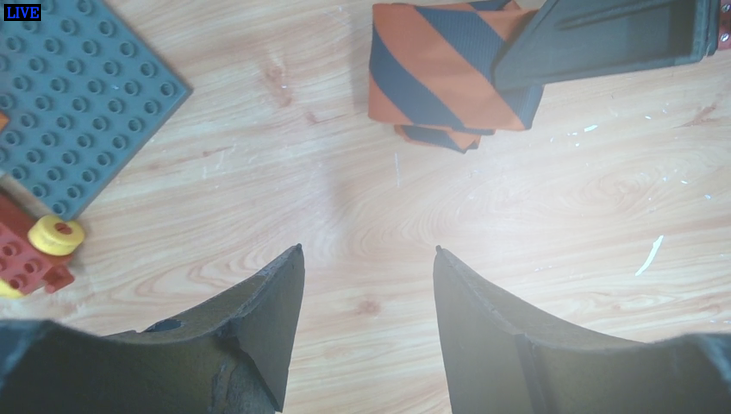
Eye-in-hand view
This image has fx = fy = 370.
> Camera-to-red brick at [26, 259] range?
Approx. 239mm.
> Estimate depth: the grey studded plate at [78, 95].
Approx. 233mm.
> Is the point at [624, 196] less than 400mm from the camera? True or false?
True.
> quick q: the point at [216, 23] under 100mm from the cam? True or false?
False.
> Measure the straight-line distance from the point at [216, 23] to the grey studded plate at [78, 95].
Approx. 99mm.
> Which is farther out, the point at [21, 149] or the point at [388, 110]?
The point at [21, 149].
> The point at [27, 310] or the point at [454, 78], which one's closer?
The point at [454, 78].
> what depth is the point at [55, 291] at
Approx. 248mm.
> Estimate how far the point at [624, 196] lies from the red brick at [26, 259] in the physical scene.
Approx. 404mm.
